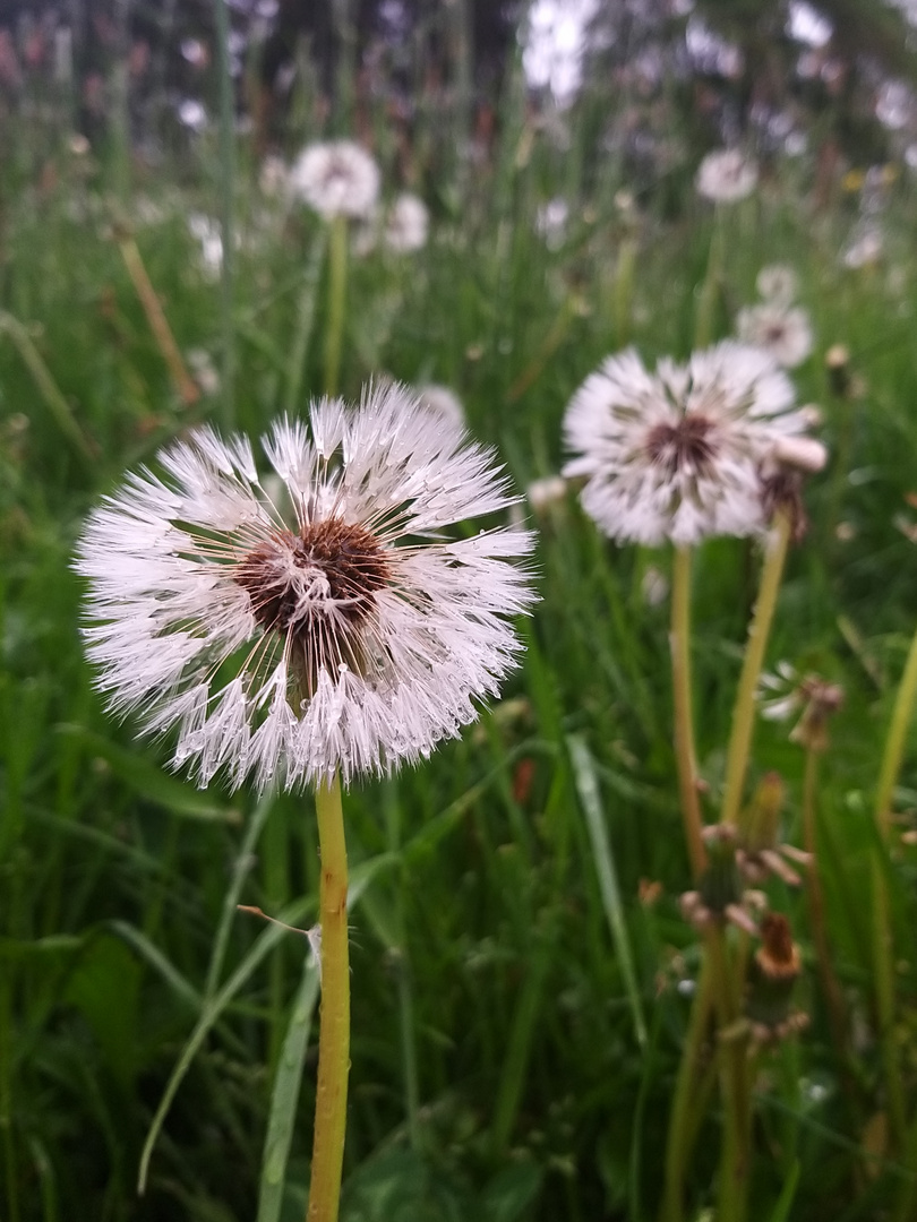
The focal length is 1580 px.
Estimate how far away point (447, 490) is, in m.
0.187
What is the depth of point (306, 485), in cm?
18.9
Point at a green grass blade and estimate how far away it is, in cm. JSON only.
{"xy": [234, 988], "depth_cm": 21.6}
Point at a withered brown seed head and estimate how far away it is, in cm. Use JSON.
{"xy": [320, 554], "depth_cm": 18.2}
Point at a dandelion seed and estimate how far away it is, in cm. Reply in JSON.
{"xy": [307, 595], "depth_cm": 17.8}
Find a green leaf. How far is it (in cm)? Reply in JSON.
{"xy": [607, 874], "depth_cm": 23.4}
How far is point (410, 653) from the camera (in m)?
0.182
